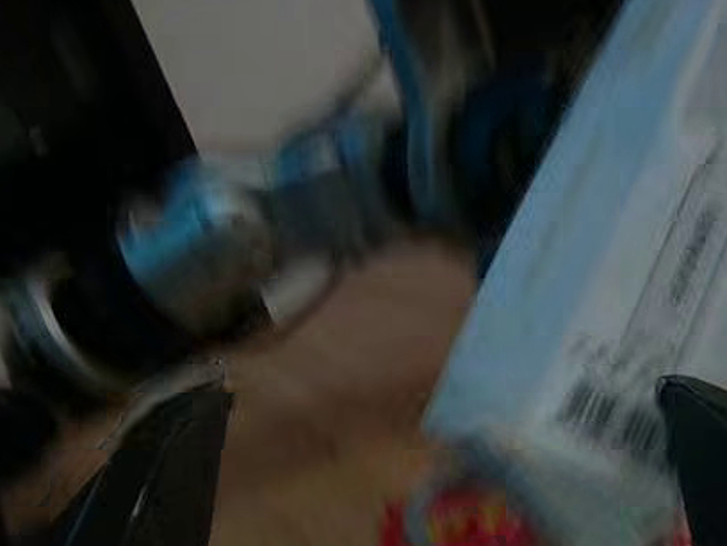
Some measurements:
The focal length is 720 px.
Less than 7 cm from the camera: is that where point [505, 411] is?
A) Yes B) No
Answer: B) No
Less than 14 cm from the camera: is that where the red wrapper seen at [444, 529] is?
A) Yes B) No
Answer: B) No
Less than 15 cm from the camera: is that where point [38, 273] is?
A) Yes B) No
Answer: B) No
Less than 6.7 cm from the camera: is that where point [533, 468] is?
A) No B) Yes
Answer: A) No
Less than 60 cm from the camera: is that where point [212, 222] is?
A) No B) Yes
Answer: B) Yes
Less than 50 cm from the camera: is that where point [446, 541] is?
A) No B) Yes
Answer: B) Yes
